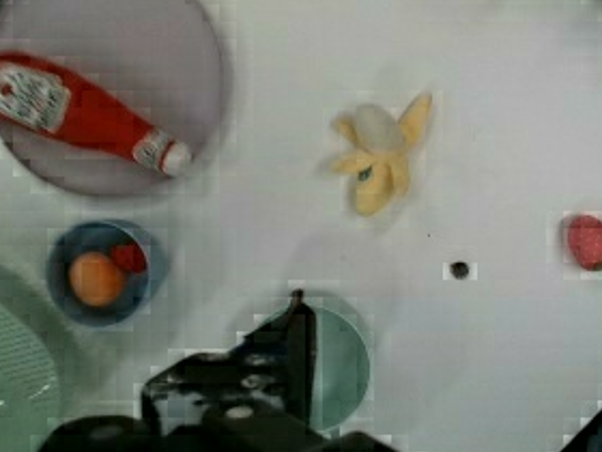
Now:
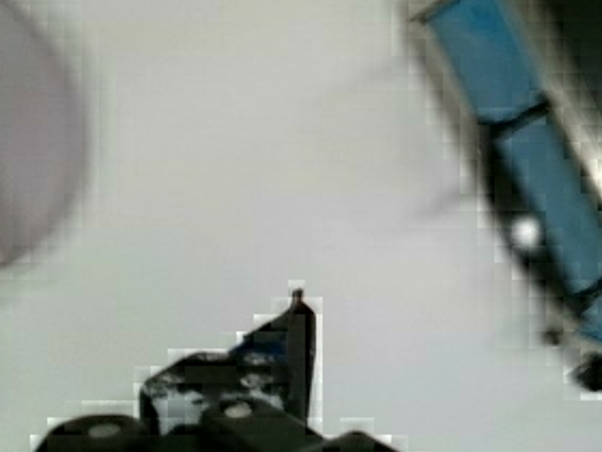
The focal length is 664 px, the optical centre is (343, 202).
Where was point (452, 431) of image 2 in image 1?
out of view
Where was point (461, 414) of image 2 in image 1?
out of view
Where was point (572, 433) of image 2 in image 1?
out of view
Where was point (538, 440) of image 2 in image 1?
out of view
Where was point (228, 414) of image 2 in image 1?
on the gripper
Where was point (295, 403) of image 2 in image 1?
on the gripper
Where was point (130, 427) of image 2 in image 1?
on the gripper
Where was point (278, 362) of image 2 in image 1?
on the gripper
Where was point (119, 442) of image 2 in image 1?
on the gripper
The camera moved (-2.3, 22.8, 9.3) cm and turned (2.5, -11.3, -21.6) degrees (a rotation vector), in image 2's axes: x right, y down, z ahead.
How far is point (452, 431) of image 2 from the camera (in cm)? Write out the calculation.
Same point in image 1: out of view, so can't triangulate
Estimated depth ≈ 52.9 cm
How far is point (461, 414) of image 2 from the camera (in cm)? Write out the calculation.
Same point in image 1: out of view, so can't triangulate
Estimated depth ≈ 52.8 cm
